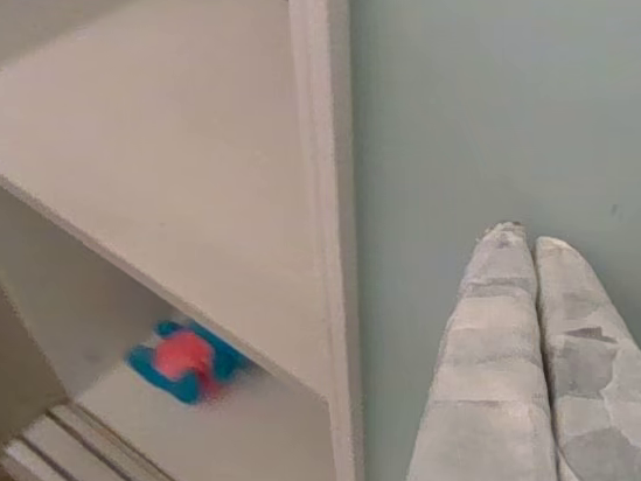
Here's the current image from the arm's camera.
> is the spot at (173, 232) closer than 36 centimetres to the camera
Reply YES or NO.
NO.
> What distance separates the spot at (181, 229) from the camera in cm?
About 60.5 centimetres.
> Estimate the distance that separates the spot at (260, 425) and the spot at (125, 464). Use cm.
About 16.5 centimetres.
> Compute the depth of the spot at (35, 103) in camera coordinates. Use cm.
About 73.1 centimetres.
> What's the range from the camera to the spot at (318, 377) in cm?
About 49.3 centimetres.
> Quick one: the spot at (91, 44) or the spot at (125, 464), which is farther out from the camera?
The spot at (125, 464).
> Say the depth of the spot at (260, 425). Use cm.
About 98.2 centimetres.
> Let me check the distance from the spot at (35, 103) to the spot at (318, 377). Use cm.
About 40.1 centimetres.
